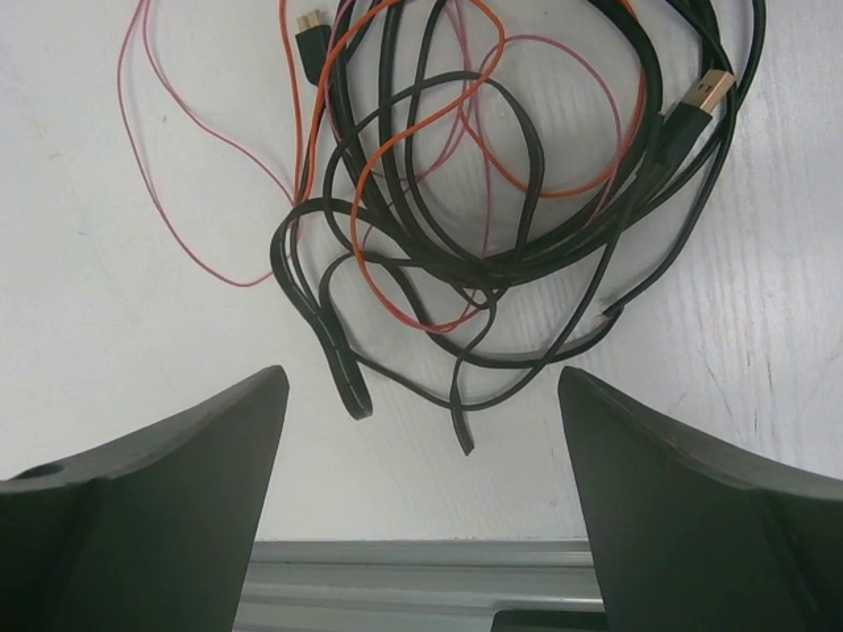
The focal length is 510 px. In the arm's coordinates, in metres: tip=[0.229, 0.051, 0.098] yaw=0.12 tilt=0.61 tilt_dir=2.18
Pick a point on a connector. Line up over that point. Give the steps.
Connector: pixel (314, 33)
Going straight down, the gripper lands at: (479, 297)
Error right in the image ≈ -0.077 m
Error up in the image ≈ 0.104 m
Image right, in the arm's axes = (cos(yaw), sin(yaw)) = (cos(0.12), sin(0.12)) = (0.993, 0.120)
Image up, in the arm's axes = (-sin(yaw), cos(yaw)) = (-0.120, 0.993)
Move = error right × image right + error up × image up = -0.077 × (0.993, 0.120) + 0.104 × (-0.120, 0.993) = (-0.089, 0.094) m
Target = tip + move = (0.229, 0.051) + (-0.089, 0.094) = (0.140, 0.145) m
Distance to move = √((-0.089)² + 0.094²) = 0.129 m
Already lined up (within 0.02 m)? 0.129 ≥ 0.02, so no
